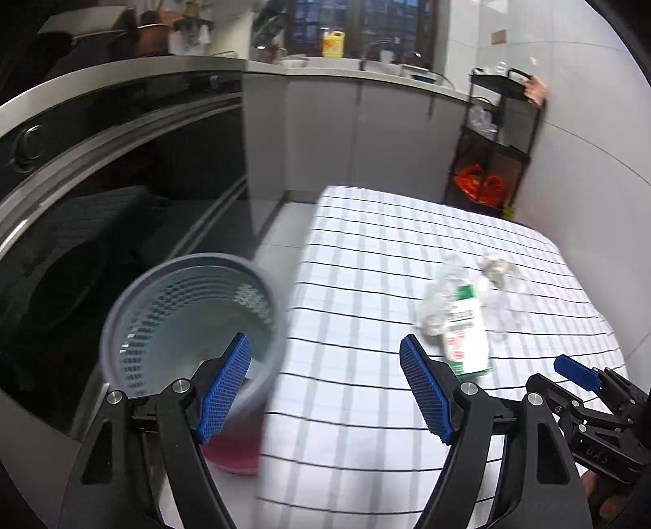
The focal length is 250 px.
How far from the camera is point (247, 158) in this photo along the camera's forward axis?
0.78m

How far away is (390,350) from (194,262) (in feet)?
1.03

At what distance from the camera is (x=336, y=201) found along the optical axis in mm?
549

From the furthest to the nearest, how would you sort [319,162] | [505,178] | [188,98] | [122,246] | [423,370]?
[319,162], [505,178], [188,98], [122,246], [423,370]

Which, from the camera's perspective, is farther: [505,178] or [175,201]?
[505,178]

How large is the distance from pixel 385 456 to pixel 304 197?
4.443ft

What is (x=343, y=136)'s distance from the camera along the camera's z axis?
1.12 metres

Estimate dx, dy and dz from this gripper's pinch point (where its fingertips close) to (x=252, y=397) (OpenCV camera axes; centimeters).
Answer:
(-7.0, 8.6, 8.2)

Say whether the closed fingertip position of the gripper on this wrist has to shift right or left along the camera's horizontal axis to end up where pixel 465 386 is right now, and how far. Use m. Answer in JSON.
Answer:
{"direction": "right", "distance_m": 0.048}

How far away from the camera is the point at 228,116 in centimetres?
57.5

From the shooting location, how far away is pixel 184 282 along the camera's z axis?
1.193 feet

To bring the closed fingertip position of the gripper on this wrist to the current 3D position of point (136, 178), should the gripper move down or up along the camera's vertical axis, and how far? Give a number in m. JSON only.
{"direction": "up", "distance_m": 0.199}

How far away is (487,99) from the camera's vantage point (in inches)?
32.26

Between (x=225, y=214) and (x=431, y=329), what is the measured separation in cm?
65.3

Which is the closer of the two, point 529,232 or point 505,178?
point 529,232

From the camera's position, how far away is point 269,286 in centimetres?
31.5

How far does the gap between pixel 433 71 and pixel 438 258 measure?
5.302 ft

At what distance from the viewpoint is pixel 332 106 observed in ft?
3.35

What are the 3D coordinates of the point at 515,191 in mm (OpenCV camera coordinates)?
(806, -344, 795)

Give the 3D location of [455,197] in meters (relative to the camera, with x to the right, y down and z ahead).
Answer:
(0.644, -0.376, 1.089)

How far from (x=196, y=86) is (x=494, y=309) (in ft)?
2.44

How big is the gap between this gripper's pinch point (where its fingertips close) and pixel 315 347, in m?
0.16

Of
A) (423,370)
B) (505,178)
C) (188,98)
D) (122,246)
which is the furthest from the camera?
(505,178)

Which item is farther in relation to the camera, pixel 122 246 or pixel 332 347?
pixel 122 246

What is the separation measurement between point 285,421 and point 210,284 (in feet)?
0.85

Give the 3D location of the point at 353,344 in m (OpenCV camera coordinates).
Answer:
(0.033, 0.086, 0.288)

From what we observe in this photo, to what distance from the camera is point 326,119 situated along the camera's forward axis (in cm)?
106.7
